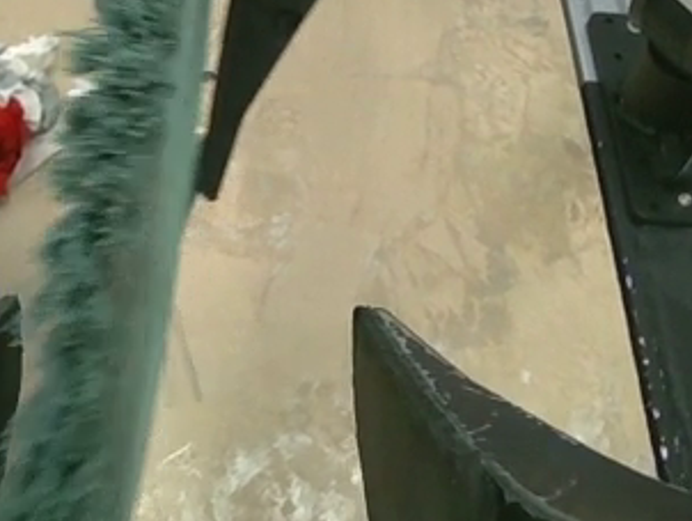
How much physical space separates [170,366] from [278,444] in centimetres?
7.9

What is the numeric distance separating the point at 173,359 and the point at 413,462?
0.453m

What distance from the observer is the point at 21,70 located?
616 millimetres

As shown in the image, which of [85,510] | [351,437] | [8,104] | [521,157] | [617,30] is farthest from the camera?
[617,30]

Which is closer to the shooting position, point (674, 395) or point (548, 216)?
point (674, 395)

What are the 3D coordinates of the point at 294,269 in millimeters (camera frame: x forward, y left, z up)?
(585, 35, -5)

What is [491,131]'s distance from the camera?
0.673 meters

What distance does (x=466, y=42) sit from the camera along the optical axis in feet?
2.353

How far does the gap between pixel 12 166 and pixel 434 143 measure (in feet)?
0.980

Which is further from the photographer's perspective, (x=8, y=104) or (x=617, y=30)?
(x=617, y=30)

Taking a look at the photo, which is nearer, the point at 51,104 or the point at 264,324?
the point at 264,324

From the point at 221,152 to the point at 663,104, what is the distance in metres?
0.475

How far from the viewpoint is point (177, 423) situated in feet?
1.706

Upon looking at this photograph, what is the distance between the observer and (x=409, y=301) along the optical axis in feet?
1.927

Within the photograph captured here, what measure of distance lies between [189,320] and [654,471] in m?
0.288

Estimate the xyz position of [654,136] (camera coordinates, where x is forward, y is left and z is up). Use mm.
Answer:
(670, -221, 91)

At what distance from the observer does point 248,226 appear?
59.6cm

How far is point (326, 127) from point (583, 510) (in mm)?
588

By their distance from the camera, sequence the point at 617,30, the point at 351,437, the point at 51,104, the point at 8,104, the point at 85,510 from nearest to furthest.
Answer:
1. the point at 85,510
2. the point at 351,437
3. the point at 8,104
4. the point at 51,104
5. the point at 617,30

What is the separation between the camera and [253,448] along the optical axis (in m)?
0.521

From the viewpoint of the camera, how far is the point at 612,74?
702 mm

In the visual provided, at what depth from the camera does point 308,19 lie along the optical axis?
0.703 m

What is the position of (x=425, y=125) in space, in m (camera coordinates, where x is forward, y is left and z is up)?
(0.667, -0.057, 0.101)
